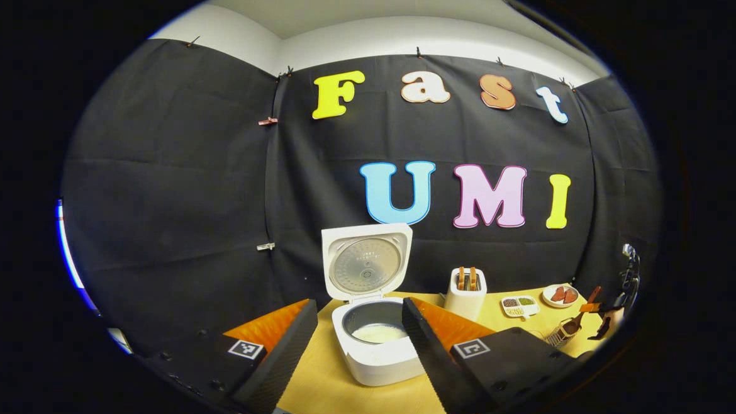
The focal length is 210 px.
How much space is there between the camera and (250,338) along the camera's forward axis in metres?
0.07

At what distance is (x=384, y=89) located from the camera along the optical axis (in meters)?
0.86

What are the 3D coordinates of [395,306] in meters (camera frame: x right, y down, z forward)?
(0.084, 0.328, 0.516)

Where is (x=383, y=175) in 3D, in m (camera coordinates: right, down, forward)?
(0.069, -0.156, 0.877)

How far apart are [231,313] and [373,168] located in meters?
1.01

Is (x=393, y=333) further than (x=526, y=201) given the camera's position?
No

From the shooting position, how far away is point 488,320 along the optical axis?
50.7 cm

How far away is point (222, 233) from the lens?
68.0 centimetres

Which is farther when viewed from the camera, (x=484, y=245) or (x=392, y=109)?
(x=392, y=109)

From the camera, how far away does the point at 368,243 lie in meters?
0.49

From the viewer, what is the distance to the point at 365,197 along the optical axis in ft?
2.94

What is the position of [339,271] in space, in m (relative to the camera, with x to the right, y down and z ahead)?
(-0.072, 0.190, 0.492)

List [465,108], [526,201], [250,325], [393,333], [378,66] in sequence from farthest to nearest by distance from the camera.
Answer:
[378,66]
[465,108]
[526,201]
[393,333]
[250,325]

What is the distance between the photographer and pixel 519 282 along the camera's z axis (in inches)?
26.22

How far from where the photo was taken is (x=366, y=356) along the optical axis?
0.28m

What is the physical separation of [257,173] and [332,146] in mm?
408

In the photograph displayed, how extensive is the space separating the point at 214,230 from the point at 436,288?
1010 millimetres

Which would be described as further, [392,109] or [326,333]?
[392,109]

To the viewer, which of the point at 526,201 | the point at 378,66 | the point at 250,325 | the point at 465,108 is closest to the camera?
the point at 250,325

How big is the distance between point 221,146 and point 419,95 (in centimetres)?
95.4

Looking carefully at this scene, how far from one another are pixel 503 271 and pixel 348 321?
0.70 m

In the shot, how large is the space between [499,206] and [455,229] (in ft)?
0.76

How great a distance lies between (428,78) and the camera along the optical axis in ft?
2.61
